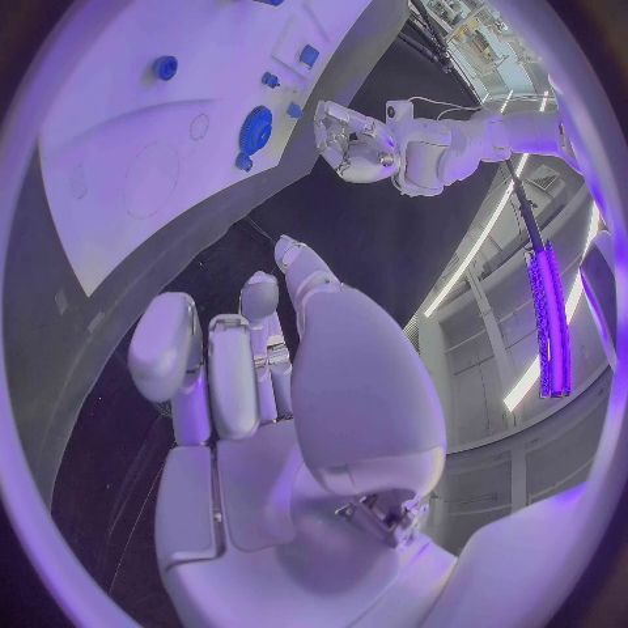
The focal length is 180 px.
Q1. distance camera the spot at pixel (401, 300)
[mm]
A1. 1209 millimetres

Q2. how far between the spot at pixel (189, 178) and the spot at pixel (394, 266)
[mm]
A2. 1168 millimetres

Q3. Compute the depth of the spot at pixel (386, 220) in camera coordinates. [mm]
A3. 914 millimetres

Q4. Of the spot at pixel (394, 266) and the spot at pixel (440, 340), which lies nearer to the camera?
A4. the spot at pixel (394, 266)

Q5. How far back from the lens is the spot at pixel (453, 331) (mm)?
A5. 2345 millimetres

